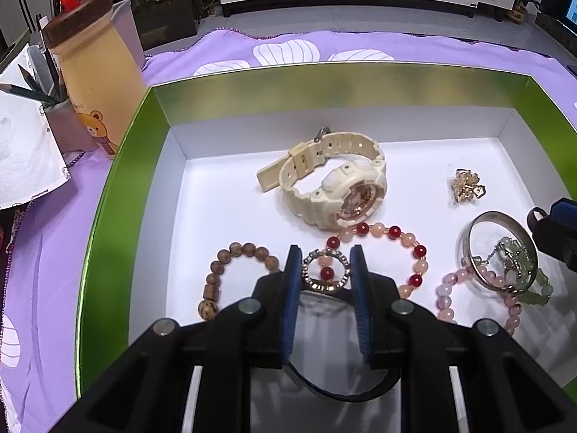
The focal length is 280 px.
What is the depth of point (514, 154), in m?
0.202
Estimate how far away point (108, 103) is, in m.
0.164
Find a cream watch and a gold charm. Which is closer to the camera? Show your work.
Cream watch: pixel (348, 195), depth ≈ 15.0 cm
Gold charm: pixel (466, 187), depth ≈ 17.5 cm
Depths: 15.0 < 17.5
Answer: cream watch
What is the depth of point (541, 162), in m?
0.169
